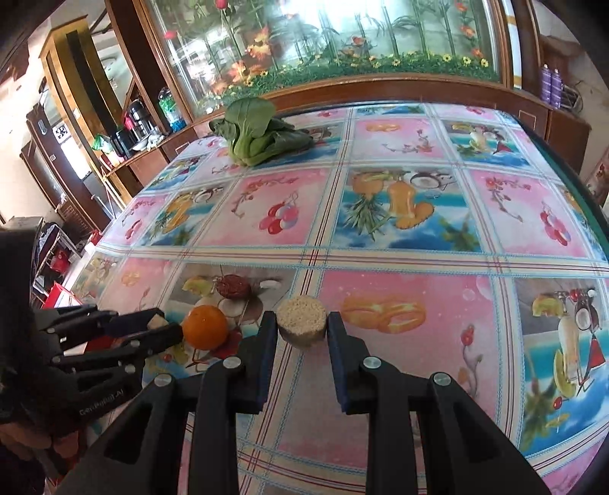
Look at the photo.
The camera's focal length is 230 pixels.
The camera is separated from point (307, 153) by 30.6 cm.
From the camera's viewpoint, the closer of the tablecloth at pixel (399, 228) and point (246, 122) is the tablecloth at pixel (399, 228).
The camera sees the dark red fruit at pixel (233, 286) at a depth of 16.5 cm.
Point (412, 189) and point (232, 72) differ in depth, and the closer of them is point (412, 189).
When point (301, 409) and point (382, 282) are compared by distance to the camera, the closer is point (301, 409).
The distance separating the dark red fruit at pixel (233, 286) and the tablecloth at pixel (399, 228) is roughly 13.6 cm.
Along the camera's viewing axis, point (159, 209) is 34.0 cm out.
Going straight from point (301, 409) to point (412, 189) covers 20.7 cm.
